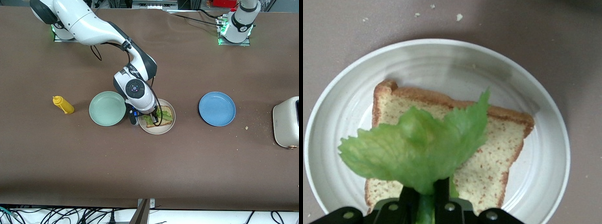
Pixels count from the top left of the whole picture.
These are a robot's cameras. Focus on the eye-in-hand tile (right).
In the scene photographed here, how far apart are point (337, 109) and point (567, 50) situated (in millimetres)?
175

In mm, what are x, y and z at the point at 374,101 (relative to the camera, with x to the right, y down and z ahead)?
(-57, -8, 180)

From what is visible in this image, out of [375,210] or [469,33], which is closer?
[375,210]

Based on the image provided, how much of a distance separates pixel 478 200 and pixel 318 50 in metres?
0.173

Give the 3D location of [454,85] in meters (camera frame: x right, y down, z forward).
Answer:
(0.002, -0.020, 0.187)

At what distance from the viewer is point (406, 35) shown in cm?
18.0

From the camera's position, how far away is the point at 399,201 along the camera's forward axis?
0.413 feet

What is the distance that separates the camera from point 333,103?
17.9 cm

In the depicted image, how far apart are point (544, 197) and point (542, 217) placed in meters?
0.017

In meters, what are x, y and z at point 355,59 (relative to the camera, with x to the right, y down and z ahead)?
(-0.074, -0.040, 0.187)

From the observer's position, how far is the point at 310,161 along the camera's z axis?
0.192 meters

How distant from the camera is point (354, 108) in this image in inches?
7.46

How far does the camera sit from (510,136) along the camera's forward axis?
0.607ft

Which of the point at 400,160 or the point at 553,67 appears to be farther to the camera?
the point at 553,67

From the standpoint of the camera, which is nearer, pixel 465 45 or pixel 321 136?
pixel 465 45

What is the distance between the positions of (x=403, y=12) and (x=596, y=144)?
185 mm

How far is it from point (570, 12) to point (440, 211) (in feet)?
0.504

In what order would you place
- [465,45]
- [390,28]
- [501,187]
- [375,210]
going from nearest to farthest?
[375,210] < [465,45] < [390,28] < [501,187]

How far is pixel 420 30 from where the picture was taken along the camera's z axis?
0.586 ft

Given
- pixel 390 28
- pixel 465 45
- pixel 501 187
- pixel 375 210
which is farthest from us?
pixel 501 187

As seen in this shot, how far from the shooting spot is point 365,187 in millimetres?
214

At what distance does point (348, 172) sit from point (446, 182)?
0.108 meters

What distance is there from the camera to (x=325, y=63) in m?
0.189
